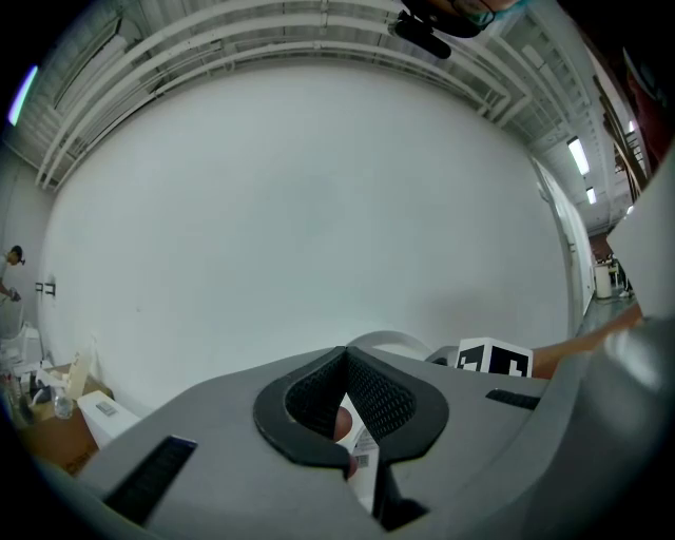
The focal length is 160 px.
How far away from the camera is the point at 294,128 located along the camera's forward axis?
1.481 ft

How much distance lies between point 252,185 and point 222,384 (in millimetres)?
491

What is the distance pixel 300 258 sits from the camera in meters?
0.37

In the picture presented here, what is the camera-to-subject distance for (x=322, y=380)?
3.10 inches

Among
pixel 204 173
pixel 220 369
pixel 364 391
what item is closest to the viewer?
pixel 364 391

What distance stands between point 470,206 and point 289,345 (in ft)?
2.46

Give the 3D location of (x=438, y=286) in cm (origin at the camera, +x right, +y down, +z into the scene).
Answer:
(27.7, 4.8, 40.0)

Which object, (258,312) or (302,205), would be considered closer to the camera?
(258,312)

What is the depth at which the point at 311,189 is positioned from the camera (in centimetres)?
41.1

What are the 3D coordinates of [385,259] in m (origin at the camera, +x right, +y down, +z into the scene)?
(0.120, -0.023, 0.396)

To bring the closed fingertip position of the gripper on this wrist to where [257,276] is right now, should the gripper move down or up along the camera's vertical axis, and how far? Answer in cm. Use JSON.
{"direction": "up", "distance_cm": 3.5}

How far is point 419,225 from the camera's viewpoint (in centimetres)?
42.8

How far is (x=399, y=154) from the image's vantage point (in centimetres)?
47.7

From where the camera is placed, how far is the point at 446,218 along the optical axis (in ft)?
1.47

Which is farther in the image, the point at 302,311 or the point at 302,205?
the point at 302,205

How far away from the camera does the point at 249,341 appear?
1.072 ft

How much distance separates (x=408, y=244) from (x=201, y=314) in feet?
1.88

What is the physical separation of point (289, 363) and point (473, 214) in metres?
0.70

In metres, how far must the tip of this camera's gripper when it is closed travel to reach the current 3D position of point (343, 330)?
0.26

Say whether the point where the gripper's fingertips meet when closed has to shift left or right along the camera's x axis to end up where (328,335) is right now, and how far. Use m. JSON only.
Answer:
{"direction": "left", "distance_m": 0.031}

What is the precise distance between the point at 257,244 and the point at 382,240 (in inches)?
12.46

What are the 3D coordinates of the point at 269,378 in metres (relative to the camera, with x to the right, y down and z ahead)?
(-0.033, 0.053, 0.065)

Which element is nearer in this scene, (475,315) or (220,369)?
(220,369)

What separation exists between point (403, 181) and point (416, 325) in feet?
1.41

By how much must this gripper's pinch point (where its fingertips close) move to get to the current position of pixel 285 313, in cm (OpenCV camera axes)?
(-12.9, 4.9, 23.7)

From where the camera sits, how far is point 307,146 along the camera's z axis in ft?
1.44

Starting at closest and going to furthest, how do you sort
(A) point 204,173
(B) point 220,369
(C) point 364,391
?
(C) point 364,391 < (B) point 220,369 < (A) point 204,173
